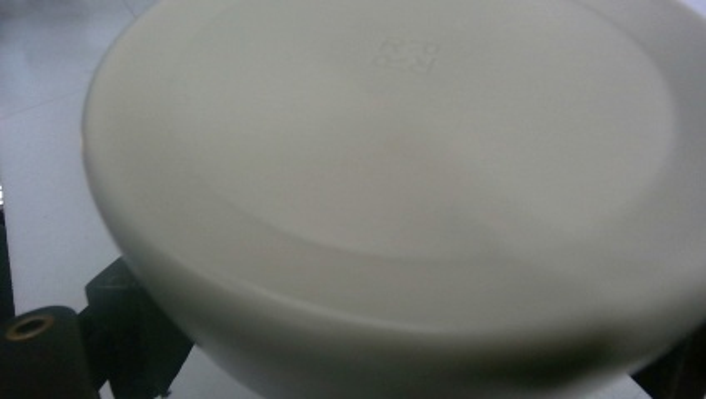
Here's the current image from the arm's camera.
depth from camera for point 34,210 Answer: around 17.7cm
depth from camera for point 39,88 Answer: around 23.5cm
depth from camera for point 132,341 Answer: around 6.9cm
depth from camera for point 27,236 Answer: around 16.8cm
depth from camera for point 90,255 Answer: around 16.1cm
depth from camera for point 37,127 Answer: around 21.3cm
